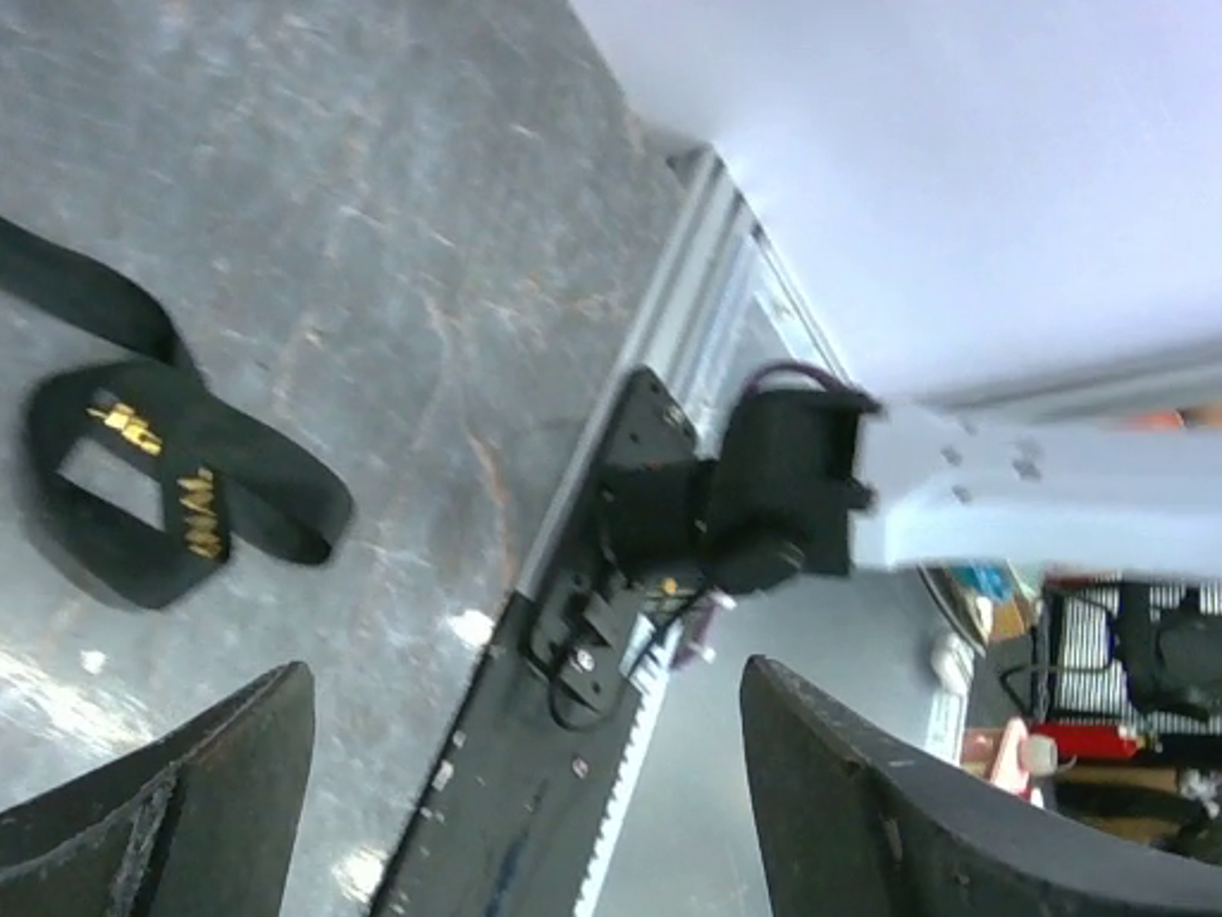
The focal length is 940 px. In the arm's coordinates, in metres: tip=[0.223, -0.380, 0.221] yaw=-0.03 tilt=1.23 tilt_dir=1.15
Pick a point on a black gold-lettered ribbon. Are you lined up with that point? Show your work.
Black gold-lettered ribbon: at (232, 476)
Going straight down, the gripper lands at: (40, 706)
Gap right in the image ≈ 0.058 m
Gap up in the image ≈ 0.086 m
Image right, in the arm's axes = (cos(yaw), sin(yaw)) = (cos(-0.03), sin(-0.03)) = (1.000, -0.030)
Image up, in the arm's axes = (-sin(yaw), cos(yaw)) = (0.030, 1.000)
Move = gap right * image right + gap up * image up = 0.058 * (1.000, -0.030) + 0.086 * (0.030, 1.000) = (0.061, 0.084) m
Target = tip + move = (0.223, -0.380) + (0.061, 0.084) = (0.284, -0.296) m
Length of the move = sqrt(0.061^2 + 0.084^2) = 0.104 m
Lined up (within 0.02 m)? 0.104 >= 0.02, so no
